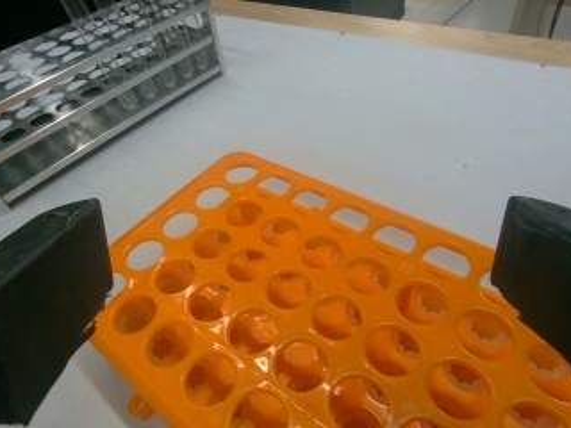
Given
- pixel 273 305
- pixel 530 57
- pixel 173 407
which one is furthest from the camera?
pixel 530 57

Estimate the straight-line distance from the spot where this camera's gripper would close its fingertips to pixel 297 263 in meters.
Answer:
0.05

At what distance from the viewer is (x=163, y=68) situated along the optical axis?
0.34 m

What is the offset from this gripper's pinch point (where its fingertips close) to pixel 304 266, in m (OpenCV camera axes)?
(0.003, 0.015, 0.048)

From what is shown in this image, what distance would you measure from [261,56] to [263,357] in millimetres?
364

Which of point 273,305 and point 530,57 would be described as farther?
point 530,57

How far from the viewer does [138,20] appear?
0.33 m

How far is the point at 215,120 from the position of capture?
0.34 metres

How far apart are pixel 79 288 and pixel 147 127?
0.981 ft

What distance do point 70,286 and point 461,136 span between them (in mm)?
282

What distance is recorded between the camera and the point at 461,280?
148 millimetres

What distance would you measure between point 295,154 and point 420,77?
0.489 ft

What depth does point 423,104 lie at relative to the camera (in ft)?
1.05

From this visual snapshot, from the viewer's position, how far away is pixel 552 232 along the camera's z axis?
6.9 centimetres

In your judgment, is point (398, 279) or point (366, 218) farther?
point (366, 218)

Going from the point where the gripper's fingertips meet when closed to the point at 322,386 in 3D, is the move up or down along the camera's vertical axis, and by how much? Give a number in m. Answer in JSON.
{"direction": "down", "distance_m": 0.049}

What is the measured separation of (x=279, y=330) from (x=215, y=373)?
27 millimetres

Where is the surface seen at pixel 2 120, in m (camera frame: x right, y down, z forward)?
(-0.209, -0.069, 0.278)

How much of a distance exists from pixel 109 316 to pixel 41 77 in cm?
21.4

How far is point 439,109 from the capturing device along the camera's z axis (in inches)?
12.30

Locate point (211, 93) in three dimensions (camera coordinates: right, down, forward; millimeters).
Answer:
(-72, -117, 375)

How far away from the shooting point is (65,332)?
2.74 inches

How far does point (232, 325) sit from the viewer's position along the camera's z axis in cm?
14.6

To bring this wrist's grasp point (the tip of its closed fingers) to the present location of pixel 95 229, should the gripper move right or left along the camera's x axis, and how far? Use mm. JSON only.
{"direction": "left", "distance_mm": 45}

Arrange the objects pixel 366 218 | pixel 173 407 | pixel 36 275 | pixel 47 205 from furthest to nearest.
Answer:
1. pixel 47 205
2. pixel 366 218
3. pixel 173 407
4. pixel 36 275

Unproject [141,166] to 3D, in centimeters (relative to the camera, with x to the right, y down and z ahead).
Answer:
(-11.5, -3.8, 30.6)

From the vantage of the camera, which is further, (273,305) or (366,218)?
(366,218)
